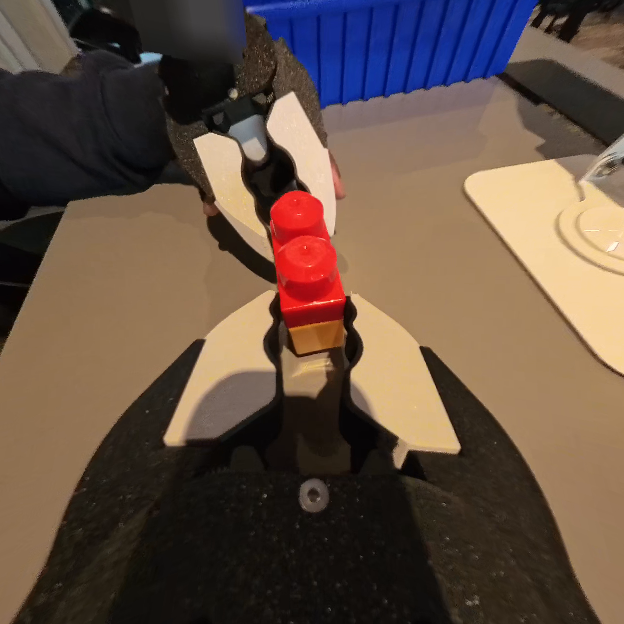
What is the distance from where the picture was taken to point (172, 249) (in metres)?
0.24

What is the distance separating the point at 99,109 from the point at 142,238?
0.12 m

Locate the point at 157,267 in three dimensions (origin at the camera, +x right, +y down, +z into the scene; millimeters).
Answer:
(-136, -39, 230)

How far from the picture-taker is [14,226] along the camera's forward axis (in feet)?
1.08

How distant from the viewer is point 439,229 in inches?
9.42

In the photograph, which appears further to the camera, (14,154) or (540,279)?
(14,154)

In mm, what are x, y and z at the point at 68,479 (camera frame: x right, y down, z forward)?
(-139, 95, 149)

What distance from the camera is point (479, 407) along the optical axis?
7.3 cm

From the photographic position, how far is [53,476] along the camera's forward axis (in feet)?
0.49

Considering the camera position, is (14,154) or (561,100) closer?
(14,154)

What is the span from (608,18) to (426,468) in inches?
201.82

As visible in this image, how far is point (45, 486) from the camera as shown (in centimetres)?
14.8

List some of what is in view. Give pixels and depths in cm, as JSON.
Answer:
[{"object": "blue ribbed bin", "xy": [388, 50], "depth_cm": 33.5}, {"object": "yellow-orange block", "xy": [317, 337], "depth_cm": 14.7}, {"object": "red block", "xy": [310, 304], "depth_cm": 11.9}, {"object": "dark sleeve", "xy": [67, 128], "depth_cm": 24.1}]

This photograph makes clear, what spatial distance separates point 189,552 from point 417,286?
0.673 ft

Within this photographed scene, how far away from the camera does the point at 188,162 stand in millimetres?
170

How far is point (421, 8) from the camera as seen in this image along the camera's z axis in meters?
0.31

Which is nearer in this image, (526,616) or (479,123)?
(526,616)

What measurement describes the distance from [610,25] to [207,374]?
16.172 ft
